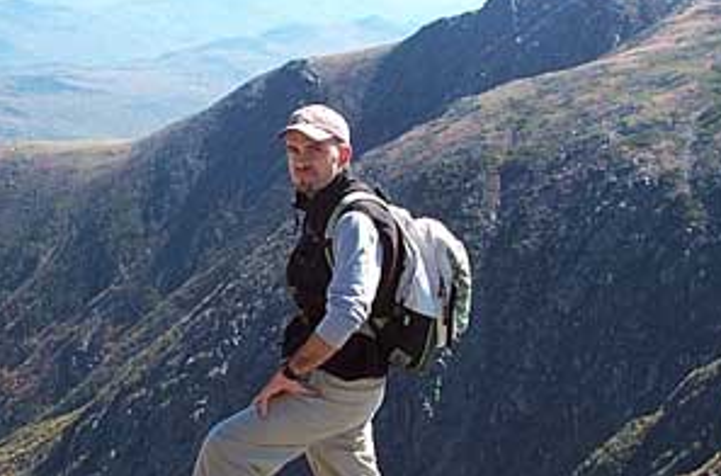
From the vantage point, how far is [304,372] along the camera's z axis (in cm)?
826

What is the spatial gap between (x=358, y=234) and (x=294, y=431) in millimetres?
1503

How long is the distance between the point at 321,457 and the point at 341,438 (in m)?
0.21

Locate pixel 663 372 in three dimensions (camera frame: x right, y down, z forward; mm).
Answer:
(19136, 8508, 77254)

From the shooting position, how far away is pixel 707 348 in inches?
2979

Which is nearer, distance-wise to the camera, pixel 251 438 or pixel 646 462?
pixel 251 438

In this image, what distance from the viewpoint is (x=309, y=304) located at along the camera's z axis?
28.5ft

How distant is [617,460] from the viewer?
2570 inches

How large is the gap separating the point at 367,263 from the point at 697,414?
187ft

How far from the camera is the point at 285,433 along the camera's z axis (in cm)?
853

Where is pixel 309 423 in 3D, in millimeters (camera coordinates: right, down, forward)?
(-357, 1300, 8552)

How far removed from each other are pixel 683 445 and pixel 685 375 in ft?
47.3

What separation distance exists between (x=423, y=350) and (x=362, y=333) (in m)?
0.46

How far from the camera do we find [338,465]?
29.4ft

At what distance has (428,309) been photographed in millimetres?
8564

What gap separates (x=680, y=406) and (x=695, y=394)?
1025mm

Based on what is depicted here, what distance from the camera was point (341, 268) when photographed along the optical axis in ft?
26.6

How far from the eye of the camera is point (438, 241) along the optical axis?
882cm

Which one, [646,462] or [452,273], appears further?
[646,462]

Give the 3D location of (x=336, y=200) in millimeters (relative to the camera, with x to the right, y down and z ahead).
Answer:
(-169, -260, 8530)
